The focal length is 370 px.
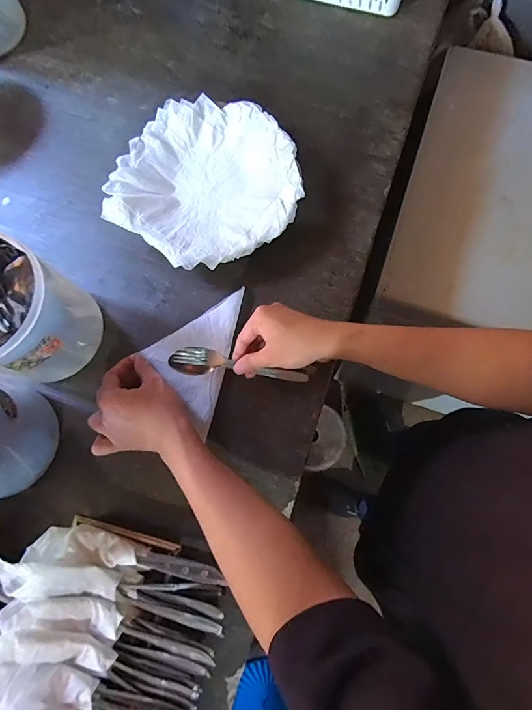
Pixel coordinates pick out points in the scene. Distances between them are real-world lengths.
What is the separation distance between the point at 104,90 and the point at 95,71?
0.042m

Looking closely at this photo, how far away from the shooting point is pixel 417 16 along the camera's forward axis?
0.583 metres

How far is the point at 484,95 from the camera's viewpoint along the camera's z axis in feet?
2.224

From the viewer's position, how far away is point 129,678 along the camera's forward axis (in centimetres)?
39.0

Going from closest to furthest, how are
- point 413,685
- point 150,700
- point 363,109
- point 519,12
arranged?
point 413,685
point 150,700
point 363,109
point 519,12

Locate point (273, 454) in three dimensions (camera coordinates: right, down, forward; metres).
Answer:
(0.011, 0.121, 0.447)

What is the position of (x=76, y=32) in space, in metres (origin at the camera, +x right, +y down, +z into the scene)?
(-0.309, -0.532, 0.618)

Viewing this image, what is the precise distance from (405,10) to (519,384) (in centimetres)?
64.3

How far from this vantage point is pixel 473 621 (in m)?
0.241

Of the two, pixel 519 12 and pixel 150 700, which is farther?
pixel 519 12

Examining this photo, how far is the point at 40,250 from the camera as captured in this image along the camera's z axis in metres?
0.538

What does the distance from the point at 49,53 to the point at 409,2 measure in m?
0.600

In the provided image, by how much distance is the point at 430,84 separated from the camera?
699 mm

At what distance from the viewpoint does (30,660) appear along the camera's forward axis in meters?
0.380

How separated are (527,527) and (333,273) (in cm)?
35.1

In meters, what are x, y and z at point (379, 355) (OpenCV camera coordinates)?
(0.121, 0.001, 0.378)

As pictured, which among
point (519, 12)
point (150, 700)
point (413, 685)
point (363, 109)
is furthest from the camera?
point (519, 12)

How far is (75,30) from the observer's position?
61.8cm

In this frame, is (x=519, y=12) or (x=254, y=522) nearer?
(x=254, y=522)

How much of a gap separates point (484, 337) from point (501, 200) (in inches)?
15.03

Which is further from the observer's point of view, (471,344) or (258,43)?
(258,43)

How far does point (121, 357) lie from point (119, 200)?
204 mm

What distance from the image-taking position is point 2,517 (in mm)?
463
